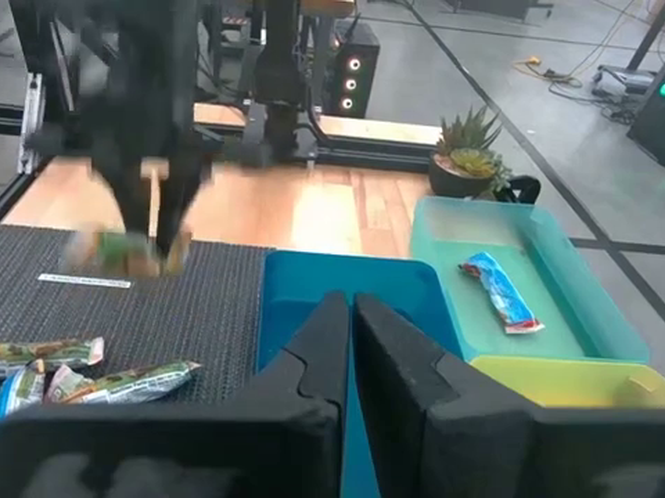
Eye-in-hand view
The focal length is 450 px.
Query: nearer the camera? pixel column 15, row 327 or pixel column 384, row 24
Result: pixel column 15, row 327
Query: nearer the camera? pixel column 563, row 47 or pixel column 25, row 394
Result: pixel column 25, row 394
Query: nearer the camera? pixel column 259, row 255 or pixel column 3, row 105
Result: pixel column 259, row 255
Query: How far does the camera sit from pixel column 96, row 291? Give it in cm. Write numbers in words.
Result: forty-eight centimetres
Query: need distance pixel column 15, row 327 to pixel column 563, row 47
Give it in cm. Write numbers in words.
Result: five hundred twenty-eight centimetres
